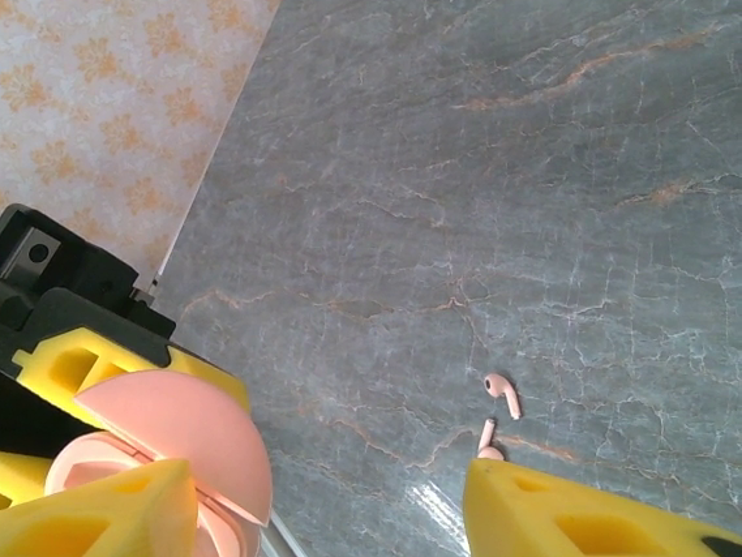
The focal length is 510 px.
Q1. Say the depth of the pink charging case at (161,414).
a. 25.1 cm
b. 16.7 cm
c. 11.1 cm
d. 37.8 cm
A1. c.

Q2. How far ahead of the fingertips is the pale pink earbud at (497,385), measured along the gripper's pointing direction?
a. 20.6 cm
b. 33.6 cm
A2. a.

Q3. The pink charging case at (161,414), left or right of the fingertips, and how much?
a. 3.7 cm to the left
b. 3.7 cm to the right
A3. a.

